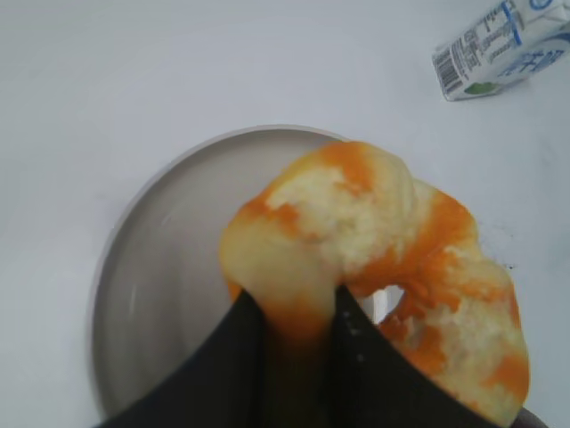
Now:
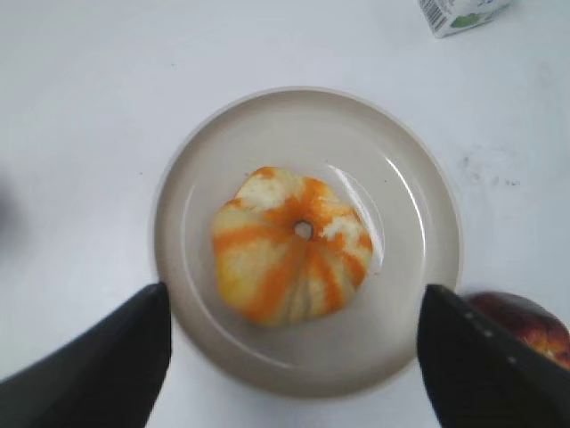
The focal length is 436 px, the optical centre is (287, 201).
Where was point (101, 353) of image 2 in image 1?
on the gripper
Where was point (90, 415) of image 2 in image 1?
on the gripper
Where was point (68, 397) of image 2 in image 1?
on the gripper
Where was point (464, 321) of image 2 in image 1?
on the gripper
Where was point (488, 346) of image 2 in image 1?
on the gripper
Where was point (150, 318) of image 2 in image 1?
on the gripper
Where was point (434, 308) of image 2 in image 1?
on the gripper
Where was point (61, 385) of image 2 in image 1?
on the gripper
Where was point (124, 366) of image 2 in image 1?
on the gripper
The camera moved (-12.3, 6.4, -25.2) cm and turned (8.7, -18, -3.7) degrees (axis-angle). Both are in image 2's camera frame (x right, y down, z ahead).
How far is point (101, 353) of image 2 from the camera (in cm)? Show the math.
In image 1: it moves with the camera, so can't triangulate
Depth ~ 8.3 cm
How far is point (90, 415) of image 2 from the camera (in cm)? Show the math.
In image 1: it moves with the camera, so can't triangulate
Depth ~ 7.6 cm
